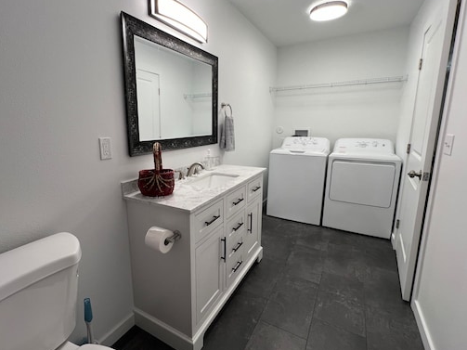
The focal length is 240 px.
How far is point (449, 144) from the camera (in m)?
1.292
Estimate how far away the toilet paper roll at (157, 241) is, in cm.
115.0
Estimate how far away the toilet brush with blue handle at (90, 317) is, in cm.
107.0
